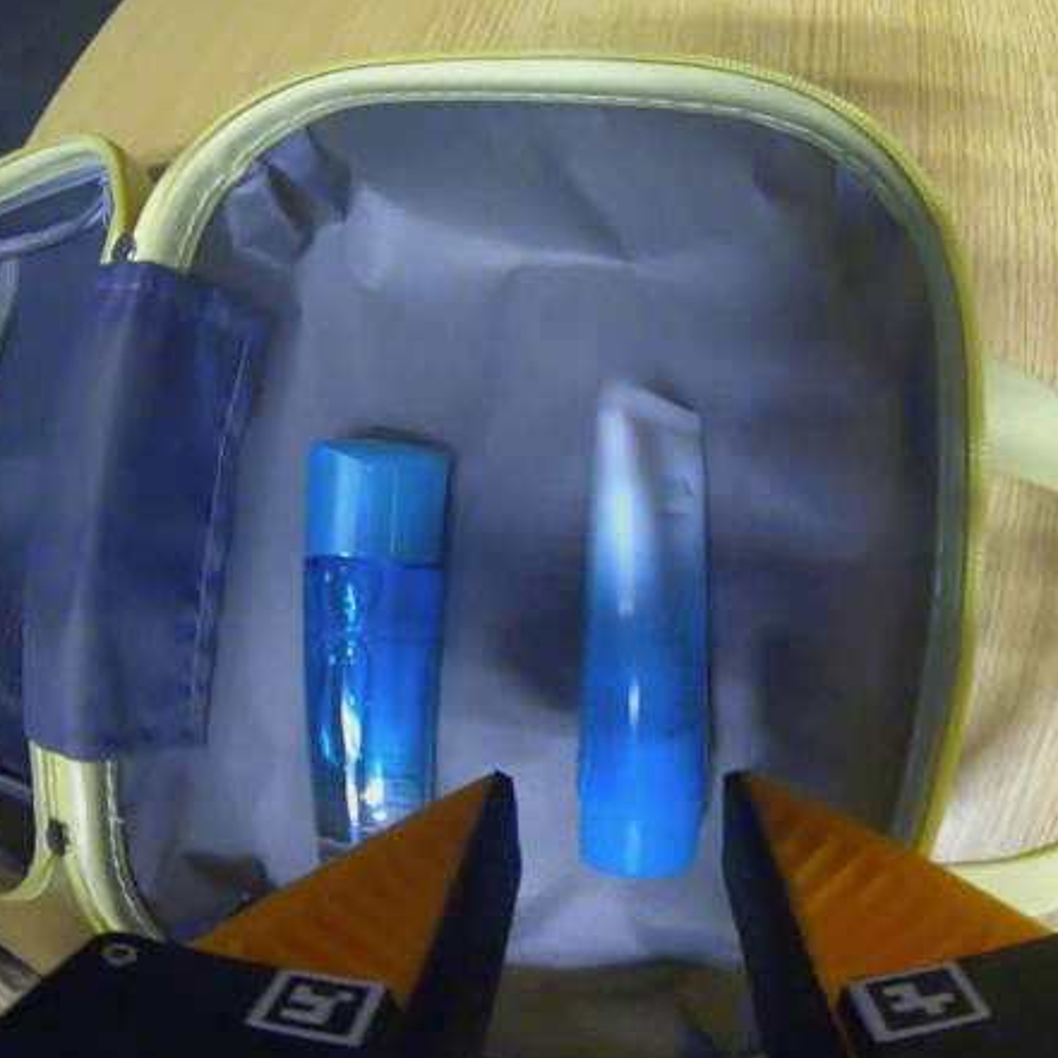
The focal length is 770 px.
If this camera image were flipped horizontally once, which side of the blue cap seen at (375, 502) would the blue squeeze tube be on: right or left?
Answer:
Left
Reading across the image the way English is read, which one comes earlier, the blue cap seen at (375, 502) or the blue squeeze tube?
Answer:
The blue cap
After a top-bottom mirror of this image, would the part of the pale yellow-rimmed soft suitcase seen at (740, 92) sit in the right or left half?
Answer:
Right
